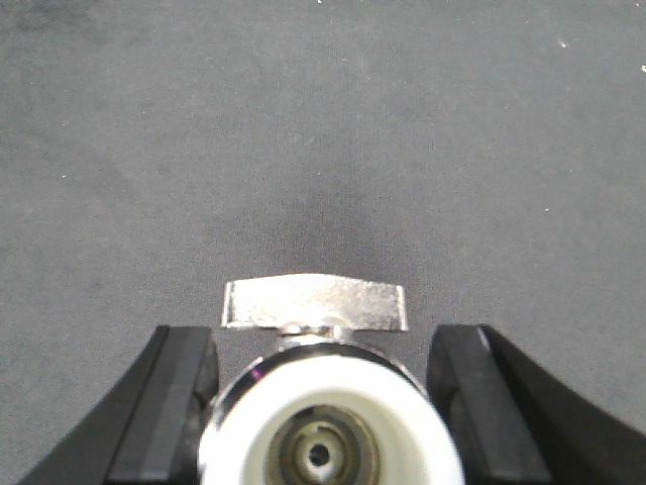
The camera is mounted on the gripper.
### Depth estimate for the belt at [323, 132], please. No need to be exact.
50 cm

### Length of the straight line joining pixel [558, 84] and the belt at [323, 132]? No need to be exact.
25 cm

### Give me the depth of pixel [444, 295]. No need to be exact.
41 cm

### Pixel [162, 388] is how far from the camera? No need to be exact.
9 cm

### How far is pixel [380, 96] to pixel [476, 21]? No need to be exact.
16 cm

